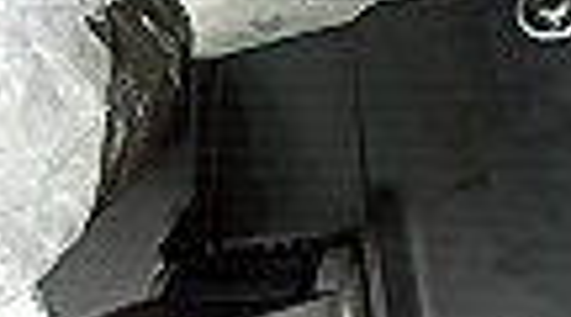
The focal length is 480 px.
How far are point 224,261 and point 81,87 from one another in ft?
0.727

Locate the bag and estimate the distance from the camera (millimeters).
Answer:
(7, 108), 304 millimeters

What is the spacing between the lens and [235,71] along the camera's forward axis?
53.1cm

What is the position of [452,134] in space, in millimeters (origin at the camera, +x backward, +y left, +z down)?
(-404, -143, -20)

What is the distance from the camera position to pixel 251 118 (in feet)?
1.667

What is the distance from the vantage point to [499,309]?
364 mm

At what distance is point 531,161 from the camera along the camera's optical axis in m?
0.377

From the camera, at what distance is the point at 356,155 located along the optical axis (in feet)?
1.436

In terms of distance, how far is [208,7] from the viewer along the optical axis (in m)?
0.893

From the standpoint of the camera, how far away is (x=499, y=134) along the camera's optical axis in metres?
0.390

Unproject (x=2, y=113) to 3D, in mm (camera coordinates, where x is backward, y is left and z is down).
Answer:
(-303, 175, -28)

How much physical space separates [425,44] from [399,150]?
10.1cm

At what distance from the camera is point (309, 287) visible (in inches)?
14.11

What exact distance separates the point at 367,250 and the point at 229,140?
0.194 meters

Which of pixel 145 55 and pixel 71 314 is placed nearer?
pixel 145 55

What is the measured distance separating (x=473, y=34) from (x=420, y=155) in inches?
4.65

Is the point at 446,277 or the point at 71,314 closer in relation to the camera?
the point at 446,277
